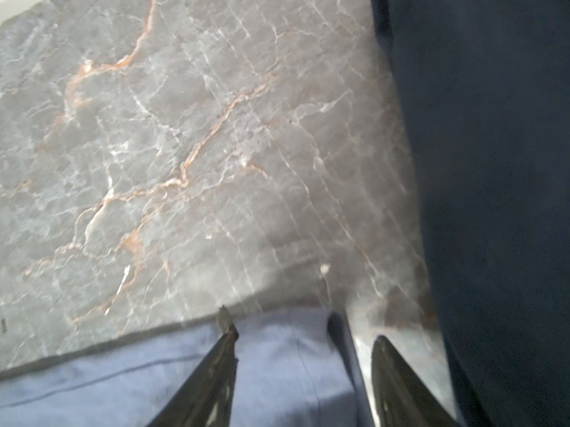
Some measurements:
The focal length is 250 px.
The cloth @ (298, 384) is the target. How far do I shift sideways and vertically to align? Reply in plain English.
Approximately 0.3 cm to the left and 3.2 cm down.
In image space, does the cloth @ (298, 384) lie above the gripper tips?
No.
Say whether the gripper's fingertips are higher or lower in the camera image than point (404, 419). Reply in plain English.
The gripper's fingertips are higher in the camera image.
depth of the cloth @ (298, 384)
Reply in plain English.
11.3 cm from the camera.
